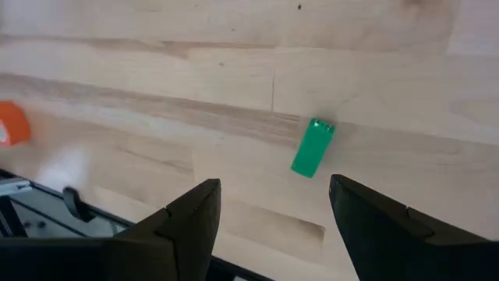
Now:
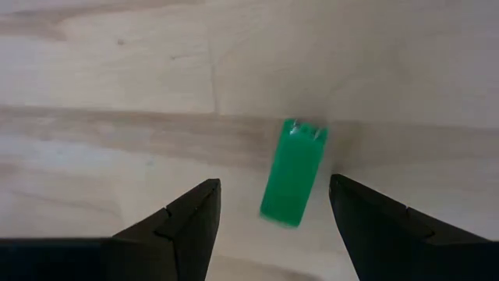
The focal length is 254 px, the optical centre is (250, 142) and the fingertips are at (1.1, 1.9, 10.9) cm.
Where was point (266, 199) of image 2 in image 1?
[294, 163]
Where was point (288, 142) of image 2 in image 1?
[312, 131]
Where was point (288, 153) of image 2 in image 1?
[311, 137]
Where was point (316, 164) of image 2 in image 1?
[326, 145]
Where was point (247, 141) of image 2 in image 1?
[287, 128]
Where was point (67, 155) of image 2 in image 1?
[167, 128]
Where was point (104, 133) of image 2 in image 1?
[196, 116]
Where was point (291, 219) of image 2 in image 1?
[308, 172]
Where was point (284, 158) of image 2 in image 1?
[309, 138]
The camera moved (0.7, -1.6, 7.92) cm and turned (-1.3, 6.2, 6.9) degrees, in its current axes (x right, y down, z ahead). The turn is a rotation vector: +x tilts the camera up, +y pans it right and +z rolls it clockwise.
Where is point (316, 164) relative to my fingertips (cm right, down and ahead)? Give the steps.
Match in image 1: (326, 145)
Lens distortion: small
Without the rotation = (326, 145) rotated by (1.3, -6.2, -6.9) degrees = (296, 132)
Parallax in y = 132 − 164 = -32 px
Pixels from centre = 132 − 142 = -10 px
Depth = (focal length × move down − pixels from centre × move ahead) ÷ parallax = (254 × (-1.6) − (-10) × 7.92) ÷ (-32) = (-406.4 − (-79.2)) ÷ (-32) = -327.2 ÷ (-32) = 10.2 cm
Right of the camera = (x − centre x) × depth ÷ focal length = (316 − 250) × 10.2 ÷ 254 = 2.7 cm
Down from the camera = (y − centre y) × depth ÷ focal length = (164 − 142) × 10.2 ÷ 254 = 0.9 cm
Offset = (right, down, depth) − fingertips = (2.7, 0.9, 10.2) − (1.1, 1.9, 10.9) = (1.6, -1.0, -0.7) cm
Is that point where the fingertips would close? maybe
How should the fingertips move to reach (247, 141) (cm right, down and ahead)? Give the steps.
Match in image 1: (287, 128)
Lens distortion: small
Without the rotation = (287, 128) rotated by (1.3, -6.2, -6.9) degrees = (257, 120)
Parallax in y = 120 − 141 = -21 px
Pixels from centre = 120 − 142 = -22 px
Depth = (focal length × move down − pixels from centre × move ahead) ÷ parallax = (254 × (-1.6) − (-22) × 7.92) ÷ (-21) = (-406.4 − (-174.24)) ÷ (-21) = -232.16 ÷ (-21) = 11.1 cm
Right of the camera = (x − centre x) × depth ÷ focal length = (247 − 250) × 11.1 ÷ 254 = -0.1 cm
Down from the camera = (y − centre y) × depth ÷ focal length = (141 − 142) × 11.1 ÷ 254 = 0.0 cm
Offset = (right, down, depth) − fingertips = (-0.1, 0.0, 11.1) − (1.1, 1.9, 10.9) = (-1.2, -1.9, 0.2) cm
Is that point where the fingertips would close? maybe
